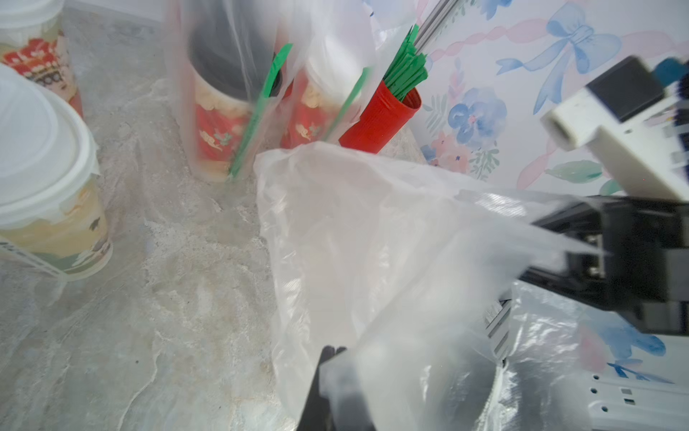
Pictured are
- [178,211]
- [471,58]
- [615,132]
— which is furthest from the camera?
[471,58]

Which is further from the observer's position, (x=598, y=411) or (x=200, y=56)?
(x=598, y=411)

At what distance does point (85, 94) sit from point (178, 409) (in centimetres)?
37.6

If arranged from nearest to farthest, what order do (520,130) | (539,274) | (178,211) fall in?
(539,274), (178,211), (520,130)

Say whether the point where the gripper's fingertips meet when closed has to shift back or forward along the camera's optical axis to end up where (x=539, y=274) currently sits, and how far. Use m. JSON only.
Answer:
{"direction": "forward", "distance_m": 0.081}

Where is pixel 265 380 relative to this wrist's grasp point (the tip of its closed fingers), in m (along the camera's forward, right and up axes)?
(0.197, -0.090, -0.132)

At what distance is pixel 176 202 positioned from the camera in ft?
1.041

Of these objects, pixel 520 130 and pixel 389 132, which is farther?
pixel 520 130

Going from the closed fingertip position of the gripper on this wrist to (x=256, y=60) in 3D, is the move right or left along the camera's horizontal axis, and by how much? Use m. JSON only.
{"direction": "left", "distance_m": 0.067}

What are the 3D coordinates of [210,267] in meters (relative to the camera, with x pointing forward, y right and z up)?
(0.309, -0.165, -0.057)

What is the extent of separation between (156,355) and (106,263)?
106mm

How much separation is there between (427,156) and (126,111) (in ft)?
2.395

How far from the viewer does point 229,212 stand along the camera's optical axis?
34.9 centimetres

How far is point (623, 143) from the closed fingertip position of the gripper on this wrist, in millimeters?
201

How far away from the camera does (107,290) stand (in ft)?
0.823

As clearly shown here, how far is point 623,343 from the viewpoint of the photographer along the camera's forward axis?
513 mm

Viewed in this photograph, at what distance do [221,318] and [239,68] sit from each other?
256mm

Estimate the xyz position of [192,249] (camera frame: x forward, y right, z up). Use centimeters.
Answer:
(30.6, -18.7, -3.6)

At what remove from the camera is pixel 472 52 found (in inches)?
24.93

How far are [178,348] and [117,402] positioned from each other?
2.25 inches

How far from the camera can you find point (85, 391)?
0.218 m

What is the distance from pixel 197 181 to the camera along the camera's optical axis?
0.344 m

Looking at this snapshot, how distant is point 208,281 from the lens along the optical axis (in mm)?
302

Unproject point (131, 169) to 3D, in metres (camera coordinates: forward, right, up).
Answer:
(0.305, -0.263, 0.059)

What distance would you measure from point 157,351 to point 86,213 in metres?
0.155

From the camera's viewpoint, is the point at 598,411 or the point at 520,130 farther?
the point at 520,130

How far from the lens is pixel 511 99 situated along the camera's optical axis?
0.585 m
